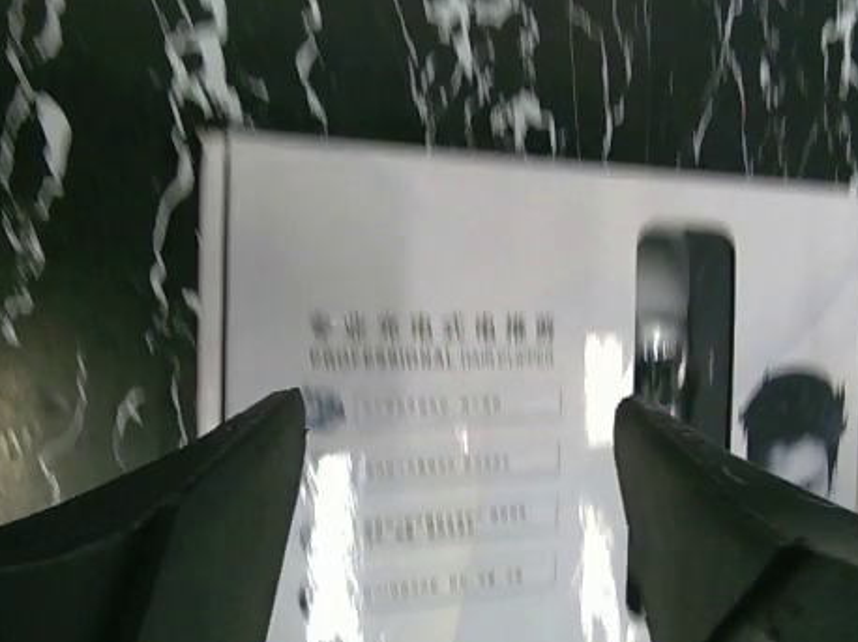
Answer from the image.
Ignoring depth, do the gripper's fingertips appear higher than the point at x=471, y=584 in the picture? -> yes
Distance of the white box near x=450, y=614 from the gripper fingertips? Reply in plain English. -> approx 127 millimeters
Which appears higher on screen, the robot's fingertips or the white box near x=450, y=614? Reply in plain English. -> In the image, the robot's fingertips appear higher than the white box near x=450, y=614.
